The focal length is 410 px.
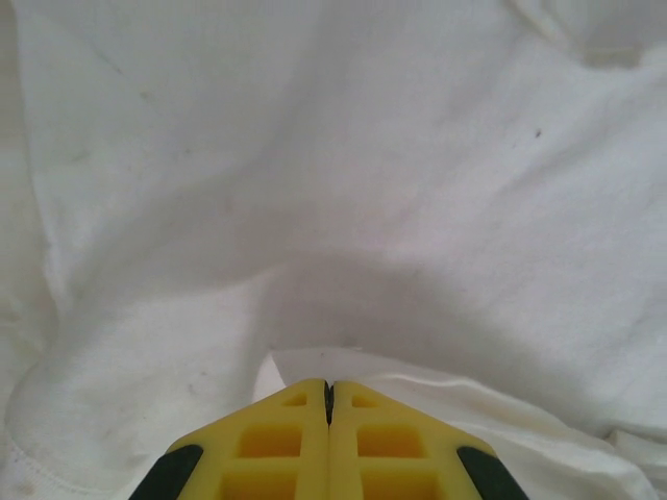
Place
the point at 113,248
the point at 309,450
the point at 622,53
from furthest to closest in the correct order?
the point at 113,248, the point at 622,53, the point at 309,450

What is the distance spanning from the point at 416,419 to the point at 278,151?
80mm

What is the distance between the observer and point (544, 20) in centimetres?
10.2

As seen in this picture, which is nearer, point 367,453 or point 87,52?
point 367,453

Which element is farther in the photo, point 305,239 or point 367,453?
point 305,239

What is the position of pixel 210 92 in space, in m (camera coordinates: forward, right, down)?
(0.114, -0.032, -0.045)

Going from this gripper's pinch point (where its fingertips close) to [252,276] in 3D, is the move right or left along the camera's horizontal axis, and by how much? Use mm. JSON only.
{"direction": "left", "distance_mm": 25}

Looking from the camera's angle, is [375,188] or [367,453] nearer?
[367,453]

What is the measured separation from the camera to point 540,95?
10.8cm

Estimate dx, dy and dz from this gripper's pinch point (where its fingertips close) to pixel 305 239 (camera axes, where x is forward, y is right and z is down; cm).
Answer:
(3.3, -0.7, -3.9)

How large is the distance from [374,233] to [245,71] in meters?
0.059

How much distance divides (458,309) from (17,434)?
147mm

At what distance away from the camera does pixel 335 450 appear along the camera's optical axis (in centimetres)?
6.3

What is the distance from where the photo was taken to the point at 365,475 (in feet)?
0.191

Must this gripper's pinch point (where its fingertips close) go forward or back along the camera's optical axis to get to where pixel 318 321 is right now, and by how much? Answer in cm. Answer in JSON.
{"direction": "forward", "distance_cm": 4.3}

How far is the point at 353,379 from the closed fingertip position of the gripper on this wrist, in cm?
3.9

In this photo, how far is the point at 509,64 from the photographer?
106 mm

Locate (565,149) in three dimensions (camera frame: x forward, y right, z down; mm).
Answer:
(113, 66, -29)

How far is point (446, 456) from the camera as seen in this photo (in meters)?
0.062

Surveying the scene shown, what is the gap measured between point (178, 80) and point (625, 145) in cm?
12.4

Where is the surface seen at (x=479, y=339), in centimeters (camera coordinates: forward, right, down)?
(13.5, 5.1, 2.8)

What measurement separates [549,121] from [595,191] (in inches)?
0.97

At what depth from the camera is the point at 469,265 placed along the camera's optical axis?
12.7 centimetres

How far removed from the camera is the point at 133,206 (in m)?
0.127

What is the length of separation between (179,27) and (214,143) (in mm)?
31

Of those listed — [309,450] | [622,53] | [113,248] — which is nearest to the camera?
[309,450]

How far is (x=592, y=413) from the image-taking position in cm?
14.1
